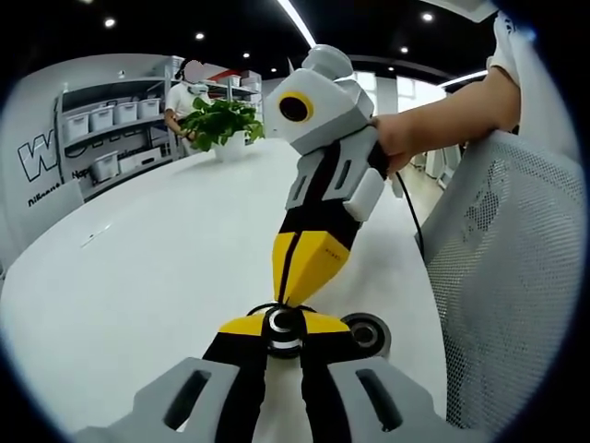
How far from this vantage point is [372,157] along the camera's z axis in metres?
0.12

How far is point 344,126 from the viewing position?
0.426 feet

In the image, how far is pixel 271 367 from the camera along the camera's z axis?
10.6 centimetres

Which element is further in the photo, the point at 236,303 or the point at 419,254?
the point at 419,254

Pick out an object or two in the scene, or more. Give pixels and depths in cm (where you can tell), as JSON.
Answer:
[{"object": "small metal wheel", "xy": [284, 335], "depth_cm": 11.5}, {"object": "thin black rubber ring", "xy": [263, 311]}]

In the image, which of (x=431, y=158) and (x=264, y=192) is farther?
(x=431, y=158)

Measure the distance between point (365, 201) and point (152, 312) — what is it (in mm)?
205

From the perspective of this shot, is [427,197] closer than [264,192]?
No

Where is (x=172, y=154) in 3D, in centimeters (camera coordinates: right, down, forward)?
(-153.0, -91.7, 206.9)

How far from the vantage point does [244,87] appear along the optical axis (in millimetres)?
3463

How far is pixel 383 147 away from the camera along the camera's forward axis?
0.479 ft

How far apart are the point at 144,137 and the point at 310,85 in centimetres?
306.0

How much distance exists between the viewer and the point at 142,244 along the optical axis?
24.3cm

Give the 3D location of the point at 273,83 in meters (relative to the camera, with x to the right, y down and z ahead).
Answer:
(-0.539, -4.232, 4.691)

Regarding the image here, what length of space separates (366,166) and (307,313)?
0.10 metres

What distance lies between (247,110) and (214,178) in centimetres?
37.9

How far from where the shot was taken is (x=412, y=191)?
2569 millimetres

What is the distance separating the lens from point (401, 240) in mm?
231
